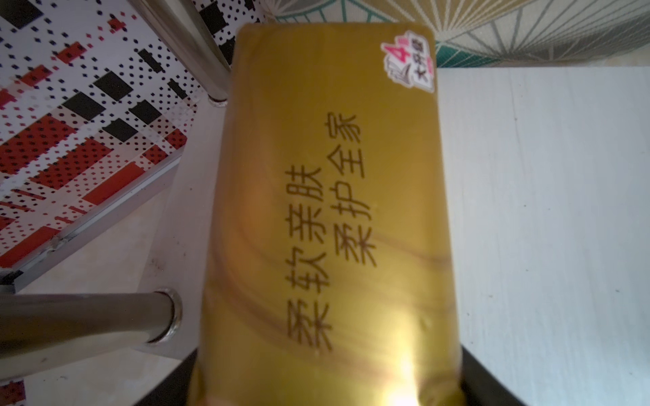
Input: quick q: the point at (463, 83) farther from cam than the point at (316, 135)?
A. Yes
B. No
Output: A
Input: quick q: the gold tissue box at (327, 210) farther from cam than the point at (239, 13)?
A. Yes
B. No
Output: B
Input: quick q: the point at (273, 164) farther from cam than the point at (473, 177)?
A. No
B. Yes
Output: A
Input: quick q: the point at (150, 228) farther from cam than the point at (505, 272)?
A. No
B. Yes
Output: B
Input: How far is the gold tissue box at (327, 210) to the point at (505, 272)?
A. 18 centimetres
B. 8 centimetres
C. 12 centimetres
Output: C
